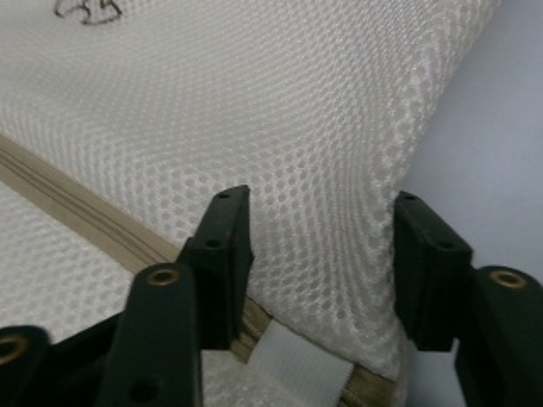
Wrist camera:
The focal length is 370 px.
<question>300 mm: is point 255,22 farther than that from the camera?
[A] No
[B] Yes</question>
<answer>[A]</answer>
<question>Tell me how far into the scene point 341,268 sits, measured from the camera.
[A] 53 mm
[B] 93 mm
[C] 30 mm</question>
<answer>[B]</answer>
<question>How much further away from here is point 114,72 than point 287,289?
[A] 71 mm
[B] 152 mm</question>
<answer>[A]</answer>
<question>What's the range from the camera to point 296,382?
[A] 388 mm
[B] 87 mm
[C] 184 mm</question>
<answer>[B]</answer>
<question>What's the depth to point 292,363?
[A] 45 mm
[B] 89 mm
[C] 23 mm
[D] 177 mm</question>
<answer>[B]</answer>
<question>What is the depth value of point 479,228?
[A] 52 mm
[B] 470 mm
[C] 108 mm
[D] 225 mm</question>
<answer>[C]</answer>
